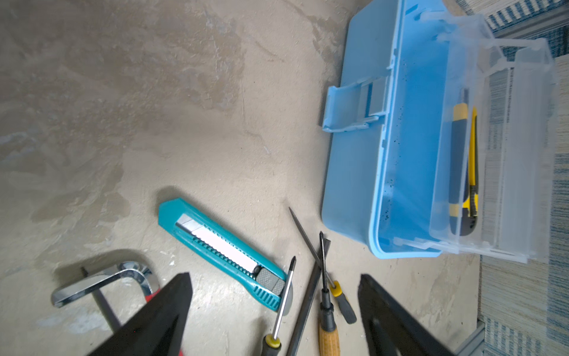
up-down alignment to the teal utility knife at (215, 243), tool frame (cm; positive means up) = -3.8
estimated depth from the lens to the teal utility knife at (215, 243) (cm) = 16.8
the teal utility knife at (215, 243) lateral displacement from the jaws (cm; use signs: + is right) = -4.7
